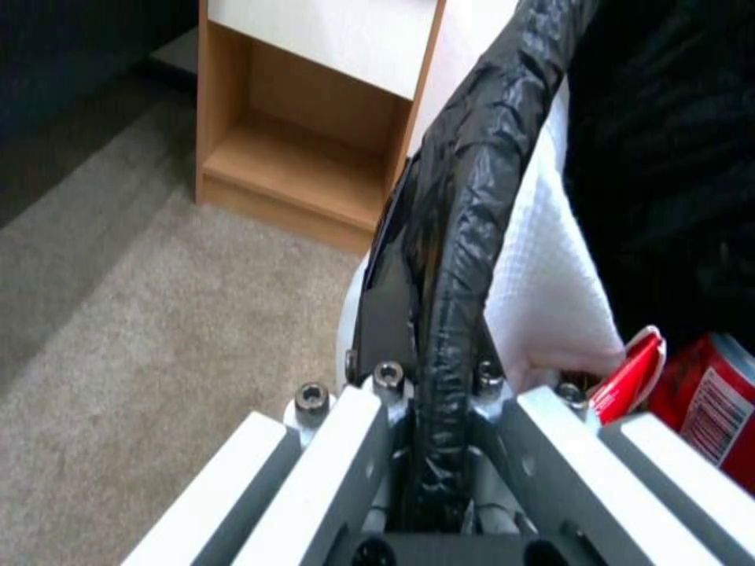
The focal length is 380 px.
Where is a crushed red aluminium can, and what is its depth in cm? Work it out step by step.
Position in the image: (630, 384)
Edge pixels: (618, 368), (650, 391)
Size in pixels = sqrt((650 - 618)^2 + (391 - 368)^2) = 39 px
Physical size: about 1.5 cm
Depth = focal length * physical size / size in pixels = 380 * 1.5 / 39 = 14.6 cm
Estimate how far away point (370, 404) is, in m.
0.08
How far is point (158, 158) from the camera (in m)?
0.82
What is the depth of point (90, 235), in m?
0.63
